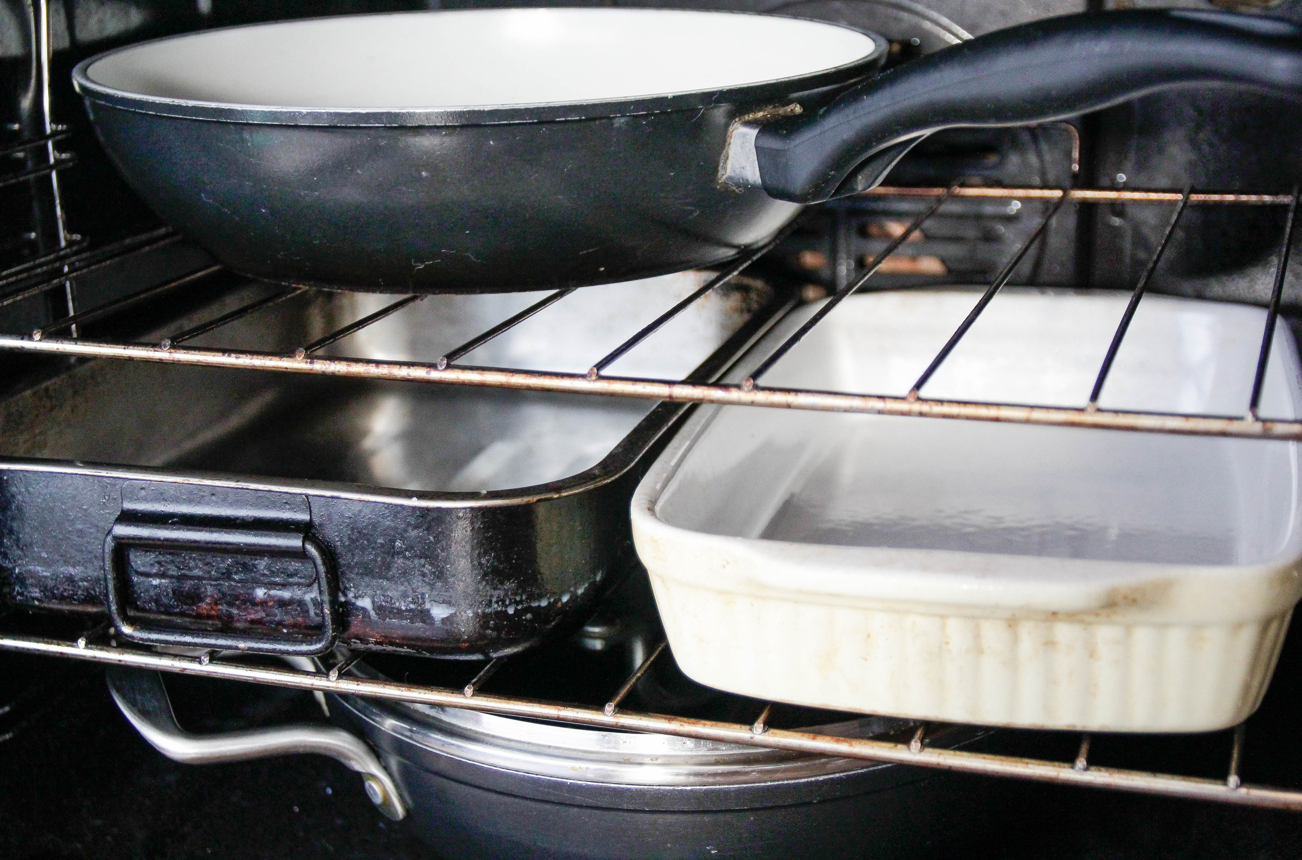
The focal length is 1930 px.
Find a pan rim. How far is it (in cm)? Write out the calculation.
Position in the image: (470, 111)
Endpoints: (86, 98), (880, 59)
Apparent size = √((880 − 86)² + (98 − 59)²) = 795 px
Real size ≈ 26.3 cm
Distance = focal length × real size / apparent size = 1930 × 26.3 / 795 = 63.8 cm
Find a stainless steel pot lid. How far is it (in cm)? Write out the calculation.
Position in the image: (621, 747)
Endpoints: (345, 700), (975, 737)
Apparent size = √((975 − 345)² + (737 − 700)²) = 631 px
Real size ≈ 23.4 cm
Distance = focal length × real size / apparent size = 1930 × 23.4 / 631 = 71.6 cm
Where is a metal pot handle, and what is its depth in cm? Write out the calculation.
Position in the image: (244, 744)
Endpoints: (108, 690), (395, 786)
Apparent size = √((395 − 108)² + (786 − 690)²) = 303 px
Real size ≈ 12.0 cm
Distance = focal length × real size / apparent size = 1930 × 12.0 / 303 = 76.4 cm
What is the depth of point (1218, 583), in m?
0.618
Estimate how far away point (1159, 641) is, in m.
0.629
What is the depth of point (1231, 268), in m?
0.857
